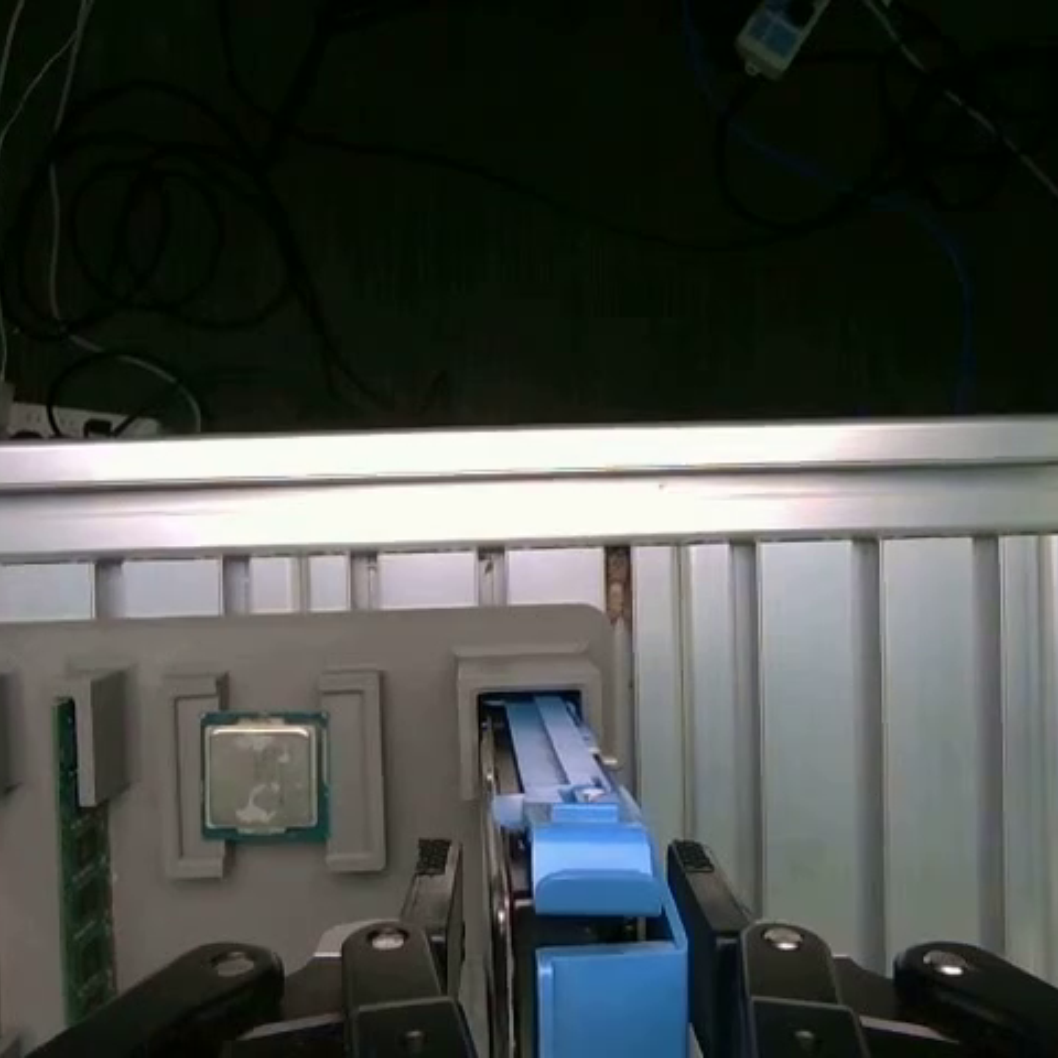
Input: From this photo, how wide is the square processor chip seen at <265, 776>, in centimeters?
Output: about 3.6 centimeters
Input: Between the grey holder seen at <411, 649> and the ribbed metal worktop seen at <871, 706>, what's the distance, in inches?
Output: about 5.8 inches
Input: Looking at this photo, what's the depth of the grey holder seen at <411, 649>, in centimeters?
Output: about 26.5 centimeters
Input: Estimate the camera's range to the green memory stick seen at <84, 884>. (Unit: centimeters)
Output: about 24.4 centimeters
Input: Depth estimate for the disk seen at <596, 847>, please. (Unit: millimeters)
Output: about 127 millimeters
